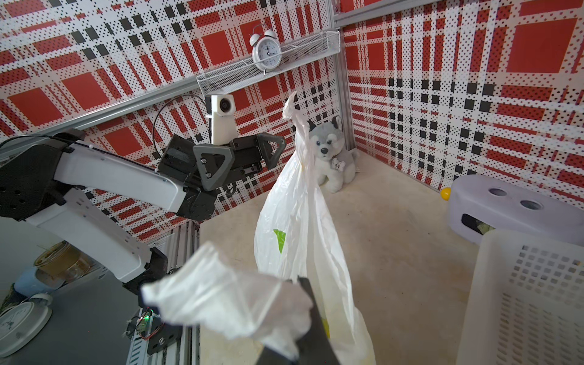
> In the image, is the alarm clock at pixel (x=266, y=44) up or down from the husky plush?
up
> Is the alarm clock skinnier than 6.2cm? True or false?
False
